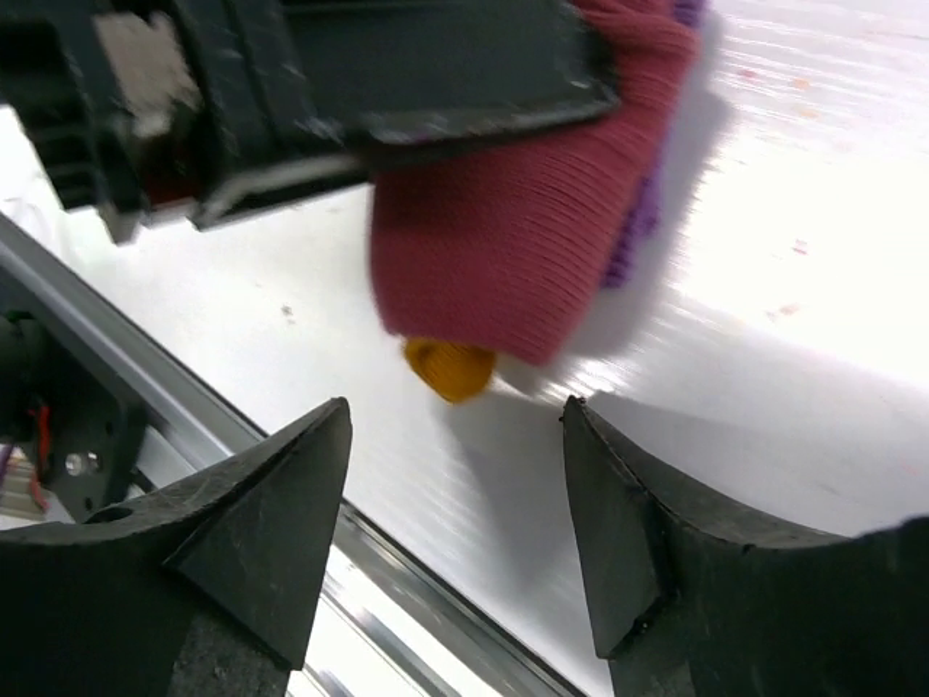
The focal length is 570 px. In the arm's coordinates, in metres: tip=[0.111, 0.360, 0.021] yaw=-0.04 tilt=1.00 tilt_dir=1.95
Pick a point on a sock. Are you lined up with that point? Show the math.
Sock: pixel (491, 240)
Spot straight below the gripper: (491, 410)
Gap right in the image ≈ 0.028 m
Gap up in the image ≈ 0.038 m
Image right, in the arm's axes = (cos(yaw), sin(yaw)) = (cos(-0.04), sin(-0.04)) = (0.999, -0.040)
Image up, in the arm's axes = (-sin(yaw), cos(yaw)) = (0.040, 0.999)
Move = gap right * image right + gap up * image up = 0.028 * (0.999, -0.040) + 0.038 * (0.040, 0.999) = (0.029, 0.037) m
New position = tip + move = (0.111, 0.360) + (0.029, 0.037) = (0.140, 0.397) m
Distance to move = sqrt(0.029^2 + 0.037^2) = 0.047 m
Lined up (within 0.02 m)? 0.047 >= 0.02, so no
